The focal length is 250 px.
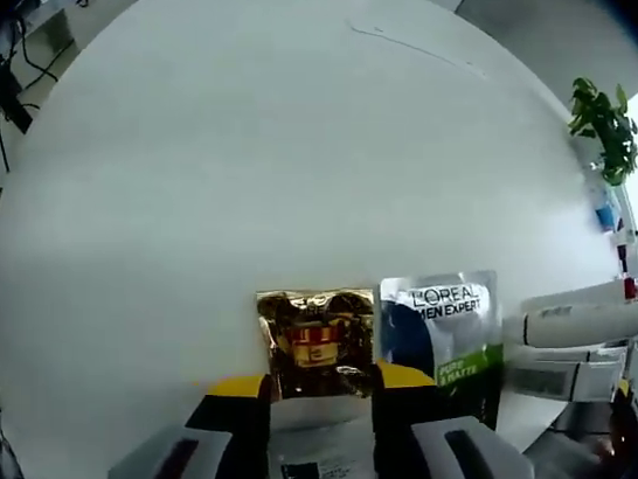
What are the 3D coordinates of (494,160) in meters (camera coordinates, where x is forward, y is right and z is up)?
(0.222, 0.202, 0.094)

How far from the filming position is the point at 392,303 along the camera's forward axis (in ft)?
0.48

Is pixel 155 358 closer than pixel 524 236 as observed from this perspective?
Yes

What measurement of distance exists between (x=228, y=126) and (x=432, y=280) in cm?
18.4

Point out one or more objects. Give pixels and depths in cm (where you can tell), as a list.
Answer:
- white tube [591, 323]
- round white table [229, 151]: 15.5 cm
- flat gold foil sachet [317, 344]: 12.9 cm

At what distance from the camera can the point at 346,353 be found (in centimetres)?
13.1

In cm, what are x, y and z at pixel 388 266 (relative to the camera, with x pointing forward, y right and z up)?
(15.5, 4.5, -1.7)

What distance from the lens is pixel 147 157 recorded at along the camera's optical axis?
0.14 m

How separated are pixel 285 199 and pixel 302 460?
0.17 metres

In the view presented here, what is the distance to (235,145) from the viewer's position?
157 mm

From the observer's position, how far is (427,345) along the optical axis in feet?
0.47

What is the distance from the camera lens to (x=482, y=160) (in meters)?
0.21

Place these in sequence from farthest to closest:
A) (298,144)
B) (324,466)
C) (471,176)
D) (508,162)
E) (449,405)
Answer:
1. (508,162)
2. (471,176)
3. (298,144)
4. (324,466)
5. (449,405)

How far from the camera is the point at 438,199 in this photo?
18.1 cm

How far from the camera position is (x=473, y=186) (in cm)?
19.7

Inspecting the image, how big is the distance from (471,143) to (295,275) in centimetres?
23.4

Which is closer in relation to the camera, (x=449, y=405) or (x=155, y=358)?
(x=449, y=405)

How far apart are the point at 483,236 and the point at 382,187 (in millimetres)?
104
